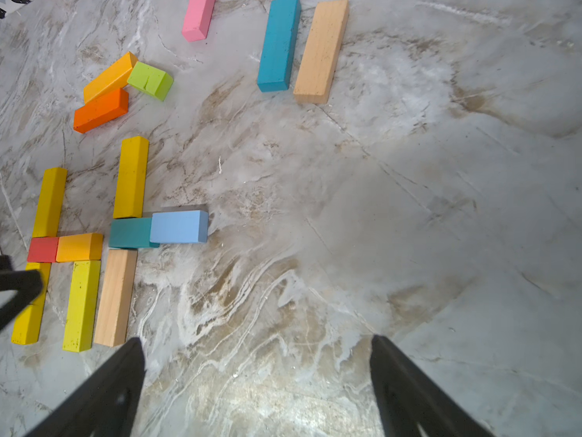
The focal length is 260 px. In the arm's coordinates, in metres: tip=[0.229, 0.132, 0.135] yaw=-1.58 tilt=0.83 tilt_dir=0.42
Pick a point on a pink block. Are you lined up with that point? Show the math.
Pink block: at (199, 13)
Spot straight below the gripper: (325, 314)
Offset right in the image ≈ -0.125 m
Offset up in the image ≈ 0.307 m
Image right, in the arm's axes = (cos(yaw), sin(yaw)) = (cos(-1.58), sin(-1.58)) = (-0.009, -1.000)
Image up, in the arm's axes = (-sin(yaw), cos(yaw)) = (1.000, -0.009)
Move = offset right · image right + offset up · image up = -0.125 · (-0.009, -1.000) + 0.307 · (1.000, -0.009) = (0.308, 0.122) m
Target = tip + move = (0.229, 0.132) + (0.308, 0.122) = (0.537, 0.254) m
Distance to move = √(0.308² + 0.122²) = 0.331 m
Lined up (within 0.02 m)? 0.331 ≥ 0.02, so no
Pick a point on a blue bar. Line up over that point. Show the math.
Blue bar: at (278, 43)
Spot straight below the gripper: (325, 314)
Offset right in the image ≈ -0.028 m
Offset up in the image ≈ 0.233 m
Image right, in the arm's axes = (cos(yaw), sin(yaw)) = (cos(-1.58), sin(-1.58)) = (-0.009, -1.000)
Image up, in the arm's axes = (-sin(yaw), cos(yaw)) = (1.000, -0.009)
Move = offset right · image right + offset up · image up = -0.028 · (-0.009, -1.000) + 0.233 · (1.000, -0.009) = (0.233, 0.026) m
Target = tip + move = (0.229, 0.132) + (0.233, 0.026) = (0.462, 0.158) m
Distance to move = √(0.233² + 0.026²) = 0.234 m
Lined up before the move (within 0.02 m)? 0.234 ≥ 0.02, so no
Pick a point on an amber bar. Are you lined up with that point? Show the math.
Amber bar: at (110, 76)
Spot straight below the gripper: (325, 314)
Offset right in the image ≈ -0.265 m
Offset up in the image ≈ 0.268 m
Image right, in the arm's axes = (cos(yaw), sin(yaw)) = (cos(-1.58), sin(-1.58)) = (-0.009, -1.000)
Image up, in the arm's axes = (-sin(yaw), cos(yaw)) = (1.000, -0.009)
Move = offset right · image right + offset up · image up = -0.265 · (-0.009, -1.000) + 0.268 · (1.000, -0.009) = (0.270, 0.263) m
Target = tip + move = (0.229, 0.132) + (0.270, 0.263) = (0.499, 0.395) m
Distance to move = √(0.270² + 0.263²) = 0.377 m
Lined up (within 0.02 m)? 0.377 ≥ 0.02, so no
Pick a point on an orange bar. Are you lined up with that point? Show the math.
Orange bar: at (100, 110)
Spot straight below the gripper: (325, 314)
Offset right in the image ≈ -0.278 m
Offset up in the image ≈ 0.223 m
Image right, in the arm's axes = (cos(yaw), sin(yaw)) = (cos(-1.58), sin(-1.58)) = (-0.009, -1.000)
Image up, in the arm's axes = (-sin(yaw), cos(yaw)) = (1.000, -0.009)
Move = offset right · image right + offset up · image up = -0.278 · (-0.009, -1.000) + 0.223 · (1.000, -0.009) = (0.226, 0.276) m
Target = tip + move = (0.229, 0.132) + (0.226, 0.276) = (0.455, 0.408) m
Distance to move = √(0.226² + 0.276²) = 0.357 m
Lined up (within 0.02 m)? 0.357 ≥ 0.02, so no
